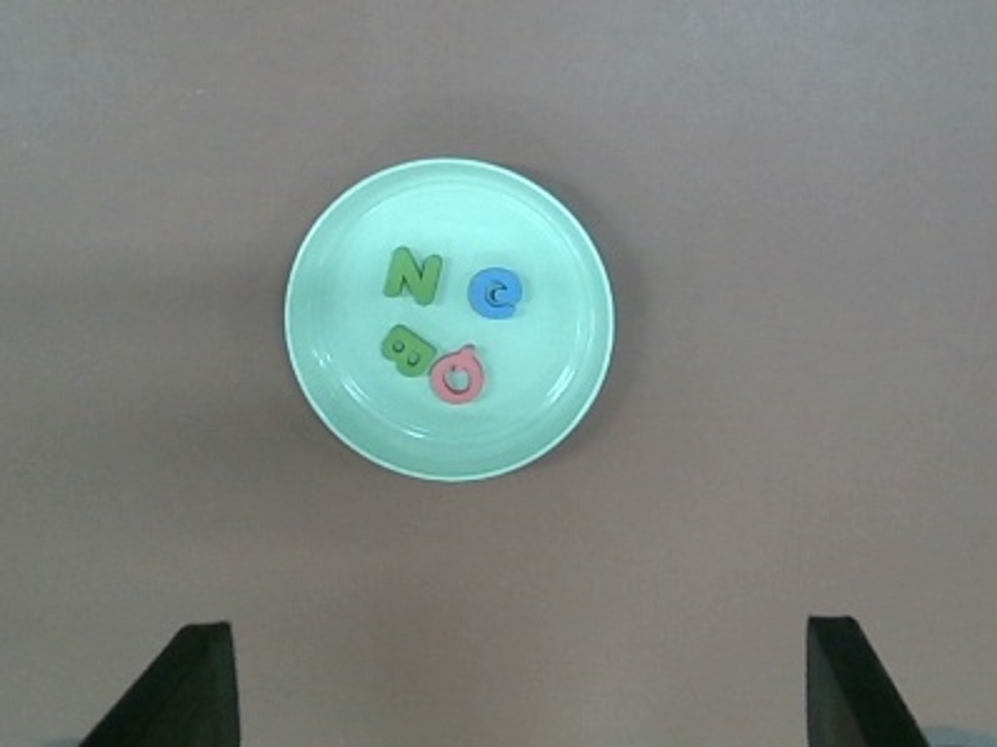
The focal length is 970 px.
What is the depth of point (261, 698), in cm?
64.8
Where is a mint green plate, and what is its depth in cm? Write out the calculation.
Location: (416, 410)
Edge pixels: (286, 321), (613, 321)
Apparent span = 613 - 286 = 327 px
Actual span ≈ 19.7 cm
Distance = focal length · actual span / apparent span = 970 · 19.7 / 327 = 58.4 cm
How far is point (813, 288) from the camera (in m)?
0.602
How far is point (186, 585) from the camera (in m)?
0.637
